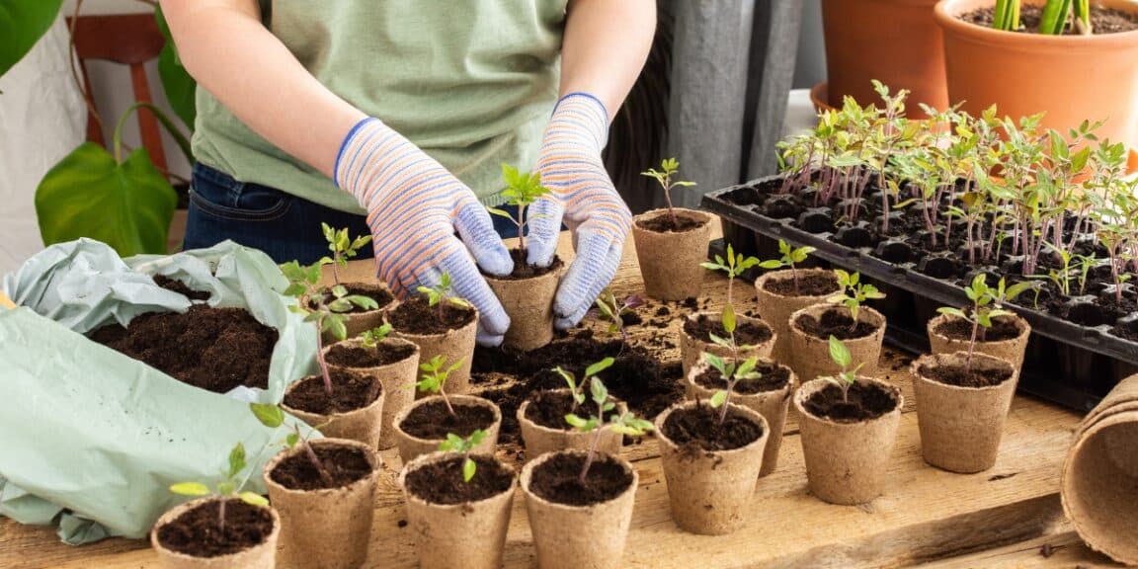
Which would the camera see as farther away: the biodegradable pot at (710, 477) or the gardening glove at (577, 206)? the gardening glove
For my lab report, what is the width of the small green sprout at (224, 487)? 5 cm
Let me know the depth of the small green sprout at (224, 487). 94 cm
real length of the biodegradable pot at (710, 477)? 8 cm
